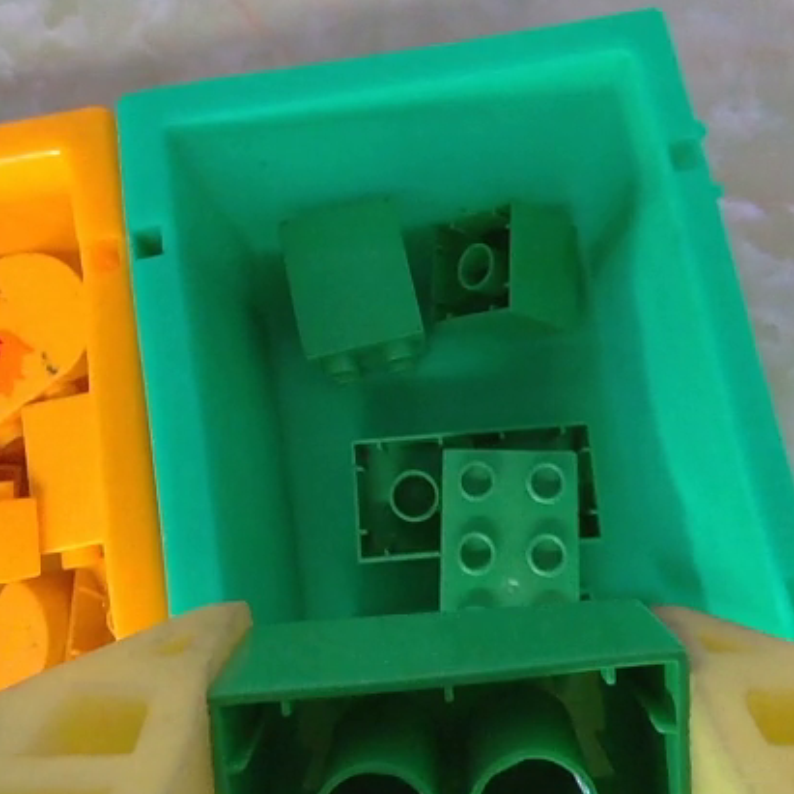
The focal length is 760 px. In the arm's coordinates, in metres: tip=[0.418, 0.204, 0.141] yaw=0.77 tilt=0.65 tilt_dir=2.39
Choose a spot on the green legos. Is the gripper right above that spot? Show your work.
Green legos: at (482, 507)
Going straight down, the gripper lands at: (450, 647)
Offset right in the image: about 0.005 m
Offset up in the image: about 0.018 m
Image right, in the arm's axes = (cos(yaw), sin(yaw)) = (cos(0.77), sin(0.77)) = (0.718, 0.696)
Image up, in the arm's axes = (-sin(yaw), cos(yaw)) = (-0.696, 0.718)
Move = offset right * image right + offset up * image up = 0.005 * (0.718, 0.696) + 0.018 * (-0.696, 0.718) = (-0.009, 0.016) m
Goal = tip + move = (0.418, 0.204) + (-0.009, 0.016) = (0.409, 0.220) m
Length of the move = sqrt((-0.009)^2 + 0.016^2) = 0.018 m
Lined up (within 0.02 m)? 0.018 < 0.02, so yes
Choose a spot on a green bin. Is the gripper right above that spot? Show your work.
Green bin: at (199, 391)
Going straight down, the gripper lands at: (450, 647)
Offset right in the image: about -0.050 m
Offset up in the image: about 0.042 m
Image right, in the arm's axes = (cos(yaw), sin(yaw)) = (cos(0.77), sin(0.77)) = (0.718, 0.696)
Image up, in the arm's axes = (-sin(yaw), cos(yaw)) = (-0.696, 0.718)
Move = offset right * image right + offset up * image up = -0.050 * (0.718, 0.696) + 0.042 * (-0.696, 0.718) = (-0.065, -0.005) m
Goal = tip + move = (0.418, 0.204) + (-0.065, -0.005) = (0.353, 0.199) m
Length of the move = sqrt((-0.065)^2 + (-0.005)^2) = 0.065 m
Lined up (within 0.02 m)? 0.065 >= 0.02, so no
